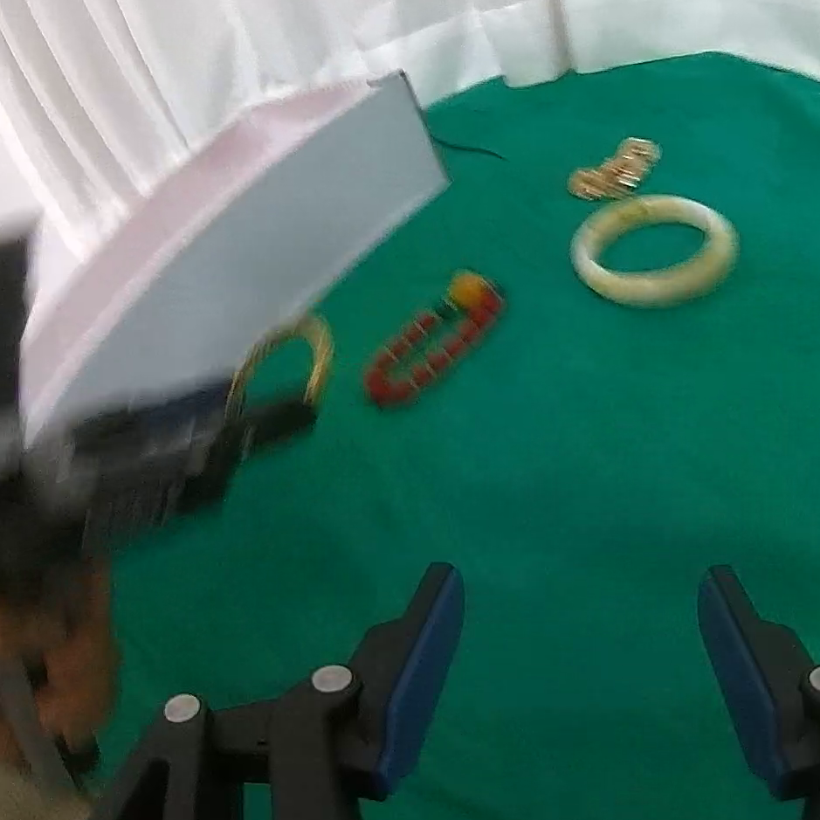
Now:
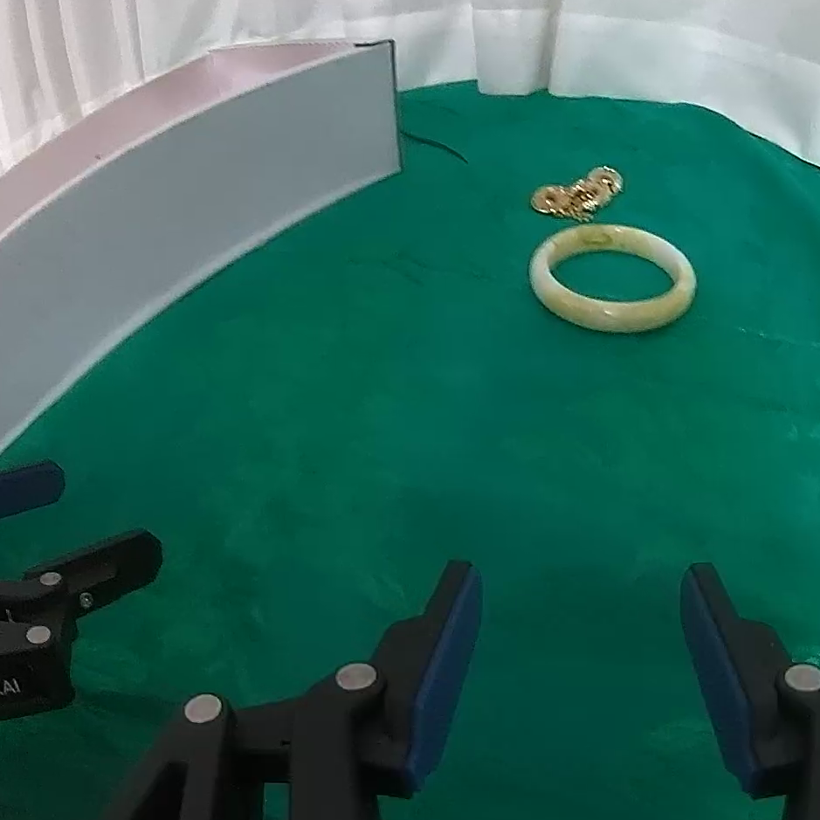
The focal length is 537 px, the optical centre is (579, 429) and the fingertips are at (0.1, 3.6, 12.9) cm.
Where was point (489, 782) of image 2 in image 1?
[557, 730]
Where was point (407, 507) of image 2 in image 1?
[485, 498]
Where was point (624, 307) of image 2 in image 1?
[666, 279]
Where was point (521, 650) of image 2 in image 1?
[585, 613]
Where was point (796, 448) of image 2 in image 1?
out of view
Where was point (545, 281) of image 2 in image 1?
[587, 267]
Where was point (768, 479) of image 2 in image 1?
[812, 426]
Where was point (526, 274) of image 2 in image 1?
[570, 263]
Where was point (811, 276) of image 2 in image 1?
out of view
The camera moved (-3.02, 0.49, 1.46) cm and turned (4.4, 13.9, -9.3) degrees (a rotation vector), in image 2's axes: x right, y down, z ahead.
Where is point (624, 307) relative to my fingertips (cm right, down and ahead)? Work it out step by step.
Same point in image 1: (666, 279)
Lens distortion: small
Without the rotation = (666, 279) rotated by (-4.4, -13.9, 9.3) degrees = (554, 329)
Disparity in x = 554 − 624 = -70 px
Pixels from centre = 554 − 579 = -25 px
Depth = (focal length × move right − pixels from centre × move ahead) / disparity = (537 × (-3.02) − (-25) × 1.46) / (-70) = (-1621.74 − (-36.5)) / (-70) = -1585.24 / (-70) = 22.6 cm
Right of the camera = (x − centre x) × depth / focal length = (624 − 579) × 22.6 / 537 = 1.9 cm
Down from the camera = (y − centre y) × depth / focal length = (307 − 429) × 22.6 / 537 = -5.1 cm
From the fingertips = (right, down, depth) − fingertips = (1.9, -5.1, 22.6) − (0.1, 3.6, 12.9) = (1.8, -8.7, 9.7) cm
Would the fingertips close on that exact spot? no
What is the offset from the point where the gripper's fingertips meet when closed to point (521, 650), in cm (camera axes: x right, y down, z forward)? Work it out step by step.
Same point in image 1: (585, 613)
Lens distortion: small
Without the rotation = (585, 613) rotated by (-4.4, -13.9, 9.3) degrees = (415, 655)
Disparity in x = 415 − 521 = -106 px
Pixels from centre = 415 − 579 = -164 px
Depth = (focal length × move right − pixels from centre × move ahead) / disparity = (537 × (-3.02) − (-164) × 1.46) / (-106) = (-1621.74 − (-239.44)) / (-106) = -1382.3 / (-106) = 13.0 cm
Right of the camera ≈ -1.5 cm
Down from the camera ≈ 5.7 cm
From the fingertips = (right, down, depth) − fingertips = (-1.5, 5.7, 13.0) − (0.1, 3.6, 12.9) = (-1.6, 2.1, 0.1) cm
Would the fingertips close on that exact spot? no
